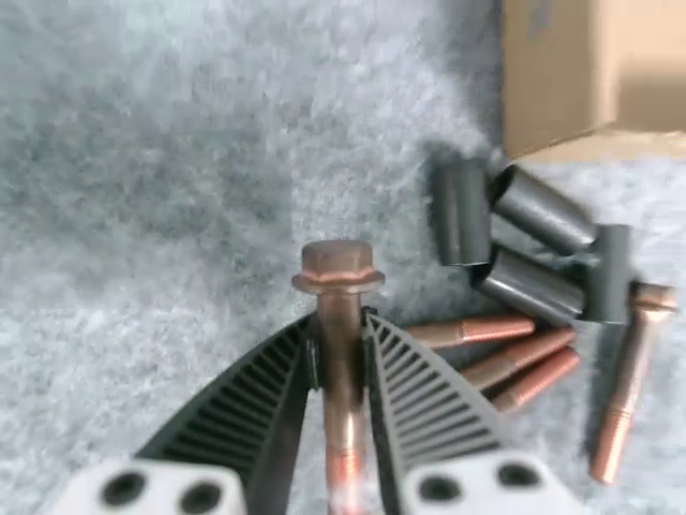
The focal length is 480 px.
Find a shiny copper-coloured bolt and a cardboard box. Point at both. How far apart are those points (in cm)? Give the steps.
Shiny copper-coloured bolt: at (654, 303), depth ~ 16.6 cm
Cardboard box: at (594, 69), depth ~ 12.3 cm
Offset in the image plane ~ 7.6 cm
Depth offset = 16.6 - 12.3 = 4.3 cm
Straight-line distance = sqrt(offset in the image plane**2 + depth offset**2) = sqrt(7.6**2 + 4.3**2) = 8.7 cm
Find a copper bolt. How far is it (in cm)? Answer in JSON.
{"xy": [563, 362], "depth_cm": 17.2}
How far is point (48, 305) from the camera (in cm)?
15.5
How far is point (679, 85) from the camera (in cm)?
17.7
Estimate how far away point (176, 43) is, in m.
0.157
